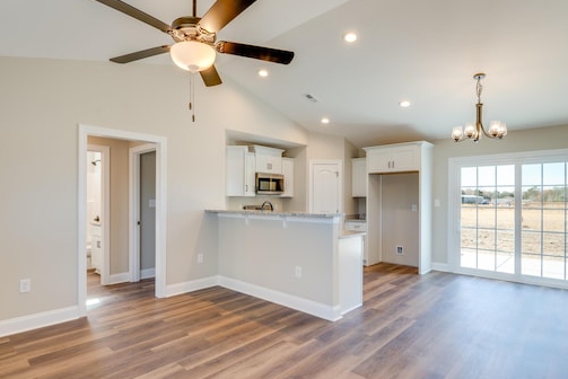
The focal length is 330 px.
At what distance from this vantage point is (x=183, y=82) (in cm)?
437

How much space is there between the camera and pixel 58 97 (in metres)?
3.22

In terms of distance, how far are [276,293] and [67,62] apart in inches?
138

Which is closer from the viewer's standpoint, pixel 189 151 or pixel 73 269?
pixel 73 269

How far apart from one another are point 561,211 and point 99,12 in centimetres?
630

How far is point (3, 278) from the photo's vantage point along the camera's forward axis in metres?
2.85

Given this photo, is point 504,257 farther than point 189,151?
Yes

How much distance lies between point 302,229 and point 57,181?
2686 millimetres

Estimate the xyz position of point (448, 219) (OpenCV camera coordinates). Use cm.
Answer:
(284, 53, 599)

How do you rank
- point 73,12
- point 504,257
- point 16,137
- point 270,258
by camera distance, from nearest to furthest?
1. point 73,12
2. point 16,137
3. point 270,258
4. point 504,257

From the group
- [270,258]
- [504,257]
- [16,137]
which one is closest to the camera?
[16,137]

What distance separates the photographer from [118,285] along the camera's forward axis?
15.0 feet

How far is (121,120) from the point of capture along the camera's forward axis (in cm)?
373

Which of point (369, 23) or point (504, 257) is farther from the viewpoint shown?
point (504, 257)

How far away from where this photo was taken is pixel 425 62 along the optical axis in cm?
374

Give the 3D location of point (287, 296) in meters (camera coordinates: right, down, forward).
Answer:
(0.03, 1.29, 3.91)

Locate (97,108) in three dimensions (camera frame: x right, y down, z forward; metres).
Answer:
(-2.10, -0.91, 3.52)

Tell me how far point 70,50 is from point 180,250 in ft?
8.66

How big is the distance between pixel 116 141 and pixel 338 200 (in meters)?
4.03

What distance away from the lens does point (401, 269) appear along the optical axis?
6.18m

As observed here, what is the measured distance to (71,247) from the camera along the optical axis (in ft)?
10.8

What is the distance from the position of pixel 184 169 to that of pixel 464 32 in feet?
11.3

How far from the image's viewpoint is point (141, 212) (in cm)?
494
